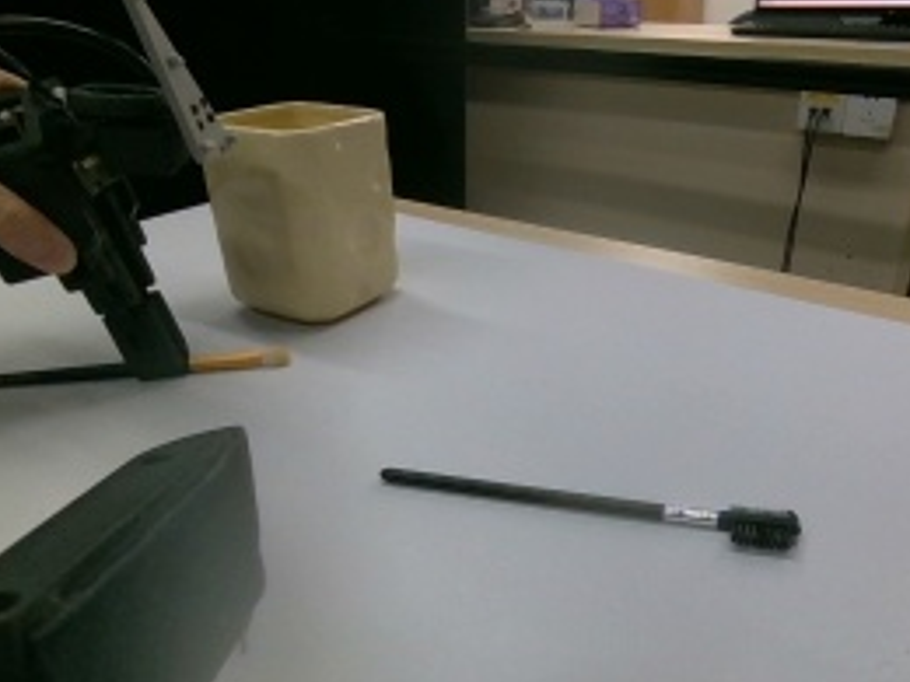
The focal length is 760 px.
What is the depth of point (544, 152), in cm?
176.7
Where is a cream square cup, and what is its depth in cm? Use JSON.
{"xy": [299, 180], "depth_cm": 39.6}
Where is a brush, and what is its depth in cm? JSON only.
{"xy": [764, 529], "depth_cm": 27.5}
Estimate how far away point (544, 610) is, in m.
0.247
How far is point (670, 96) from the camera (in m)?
1.559
